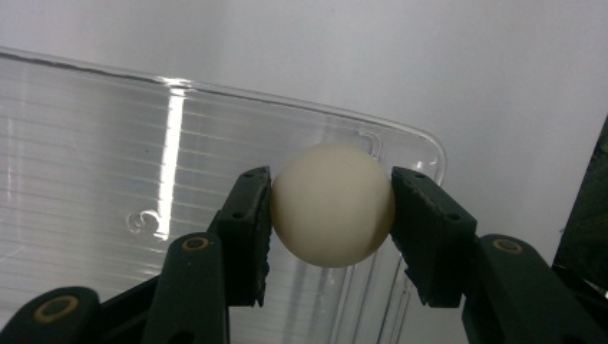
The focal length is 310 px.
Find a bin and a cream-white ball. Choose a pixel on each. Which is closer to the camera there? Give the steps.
Bin: pixel (108, 144), depth ≈ 17.8 cm
Cream-white ball: pixel (333, 205), depth ≈ 7.9 cm
Comparison: 7.9 < 17.8
Answer: cream-white ball
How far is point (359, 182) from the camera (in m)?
0.081
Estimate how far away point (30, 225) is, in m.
0.188
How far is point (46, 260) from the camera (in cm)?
19.3
